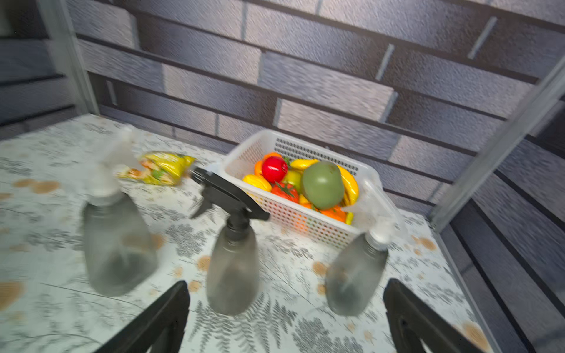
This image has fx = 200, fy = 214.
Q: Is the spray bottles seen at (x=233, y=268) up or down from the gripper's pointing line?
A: Move down.
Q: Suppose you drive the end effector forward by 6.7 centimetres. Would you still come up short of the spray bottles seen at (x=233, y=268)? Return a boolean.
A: True
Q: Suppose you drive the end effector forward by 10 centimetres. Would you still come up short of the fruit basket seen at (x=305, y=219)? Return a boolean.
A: True
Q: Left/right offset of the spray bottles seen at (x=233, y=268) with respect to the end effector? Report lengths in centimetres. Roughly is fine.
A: Around 7 centimetres left.
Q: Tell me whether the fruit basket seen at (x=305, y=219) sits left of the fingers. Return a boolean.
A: False
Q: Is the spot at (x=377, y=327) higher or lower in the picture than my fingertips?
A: The spot at (x=377, y=327) is lower in the picture.
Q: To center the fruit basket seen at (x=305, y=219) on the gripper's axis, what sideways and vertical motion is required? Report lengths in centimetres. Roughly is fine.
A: You'd move 4 centimetres right and 16 centimetres down.
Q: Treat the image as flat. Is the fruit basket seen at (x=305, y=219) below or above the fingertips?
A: In the image, the fruit basket seen at (x=305, y=219) is above the fingertips.
